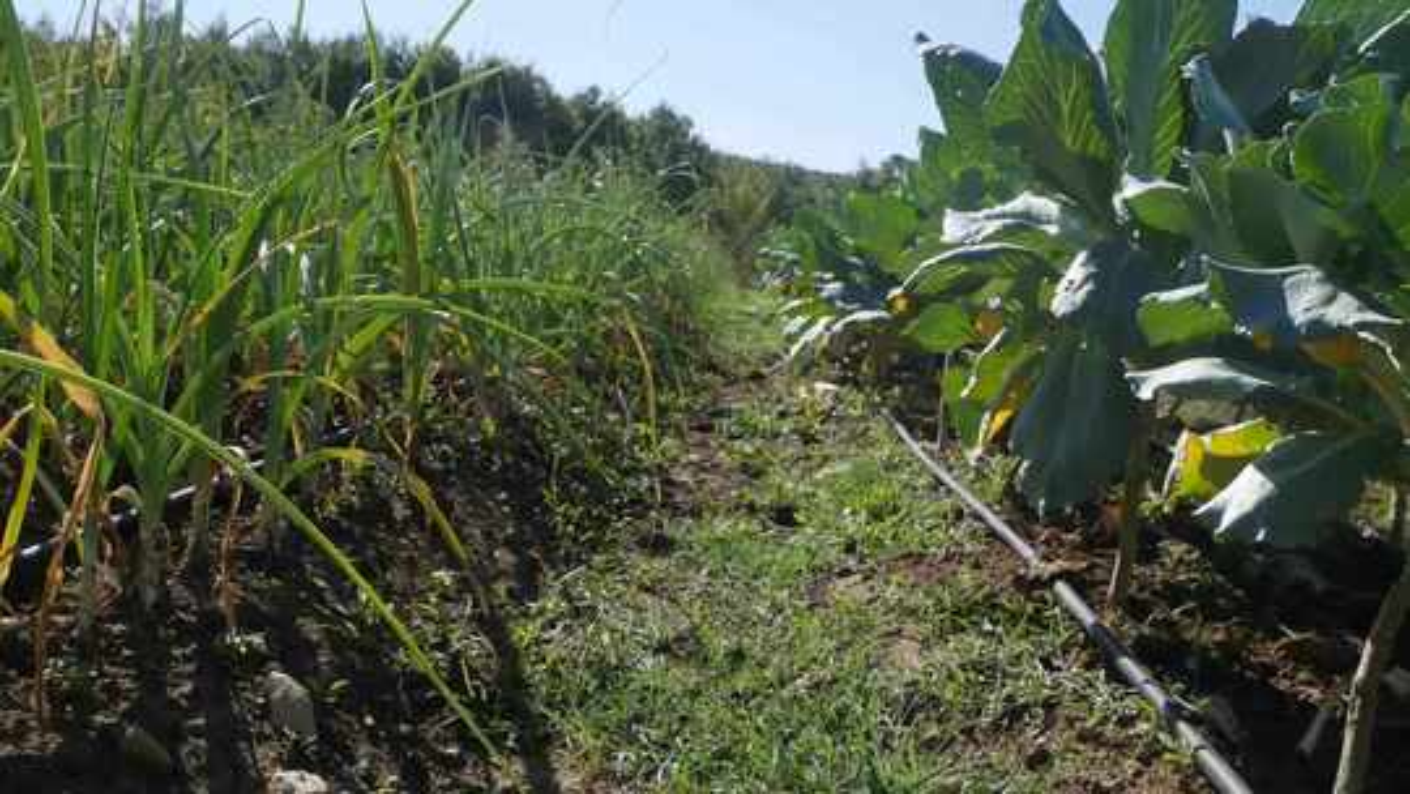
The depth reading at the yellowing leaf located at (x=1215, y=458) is 2.04m.
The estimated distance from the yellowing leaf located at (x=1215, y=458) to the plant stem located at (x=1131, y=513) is 0.28m.
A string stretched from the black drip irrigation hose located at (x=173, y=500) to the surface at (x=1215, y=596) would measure 1.42m.
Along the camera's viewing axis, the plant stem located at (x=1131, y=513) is 2.30m out.
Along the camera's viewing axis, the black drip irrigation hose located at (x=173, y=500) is 2.03m out.
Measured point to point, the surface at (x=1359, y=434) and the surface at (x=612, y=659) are 0.98m apart.
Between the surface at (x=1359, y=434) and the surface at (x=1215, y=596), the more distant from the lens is the surface at (x=1215, y=596).
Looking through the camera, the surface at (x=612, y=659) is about 2.23m away.
